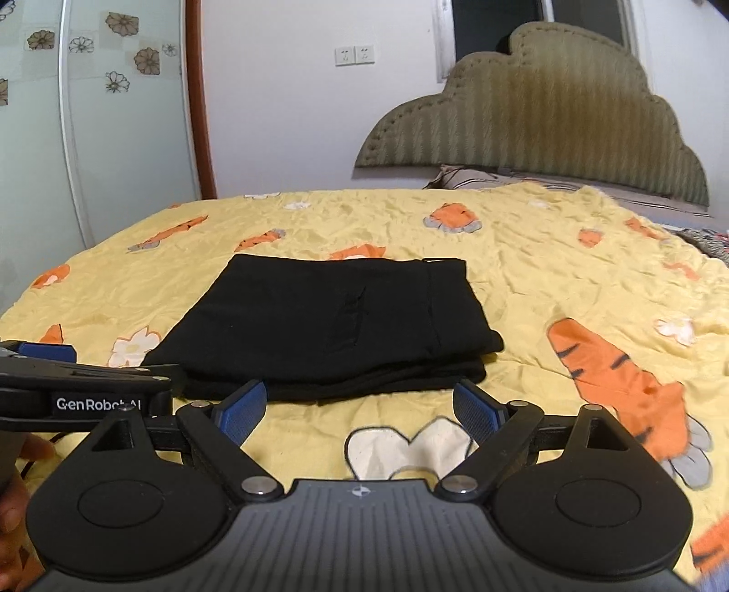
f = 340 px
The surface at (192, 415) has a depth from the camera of 8.1 cm.
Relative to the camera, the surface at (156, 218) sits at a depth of 75.4 cm.
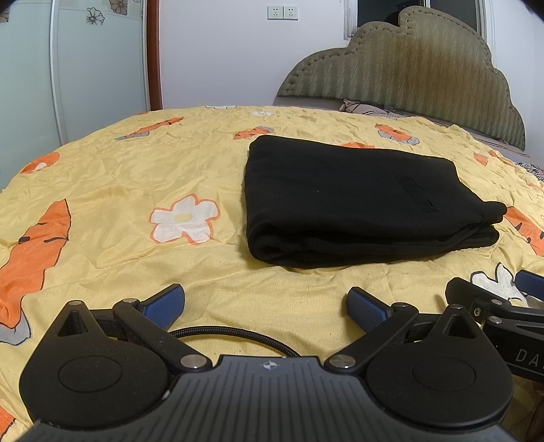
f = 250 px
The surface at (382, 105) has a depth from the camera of 125.4 cm.
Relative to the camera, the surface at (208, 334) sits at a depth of 11.9 cm.
